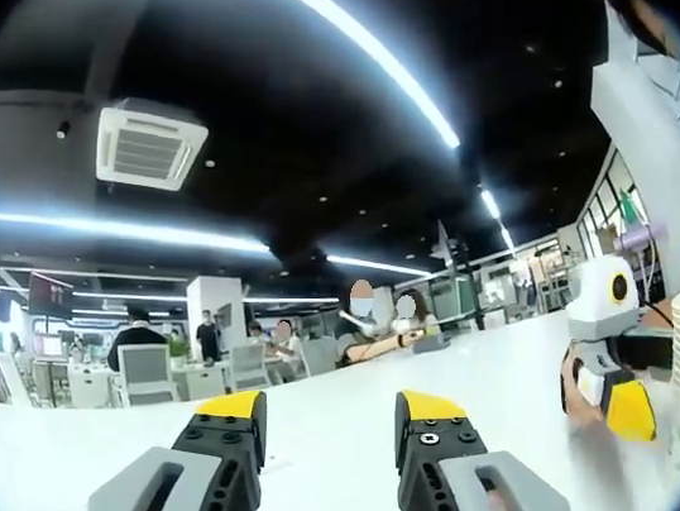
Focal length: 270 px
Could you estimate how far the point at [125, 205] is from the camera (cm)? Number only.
262.9
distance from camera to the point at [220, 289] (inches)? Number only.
217.7
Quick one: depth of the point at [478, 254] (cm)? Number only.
534.4
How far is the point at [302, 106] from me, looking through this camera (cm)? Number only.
209.6
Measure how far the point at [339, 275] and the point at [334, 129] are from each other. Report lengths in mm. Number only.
3737
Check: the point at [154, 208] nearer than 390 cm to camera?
Yes
